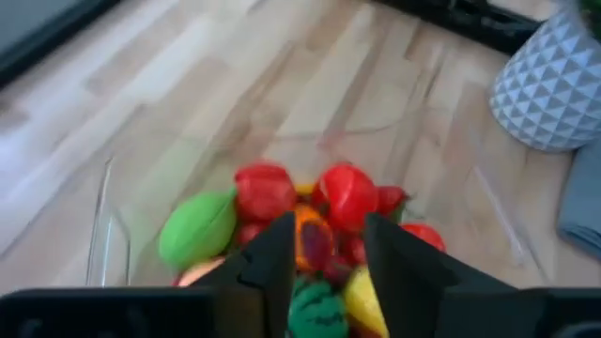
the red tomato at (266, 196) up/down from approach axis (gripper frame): 0.04 m down.
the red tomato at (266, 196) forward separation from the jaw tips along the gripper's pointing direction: 0.12 m.
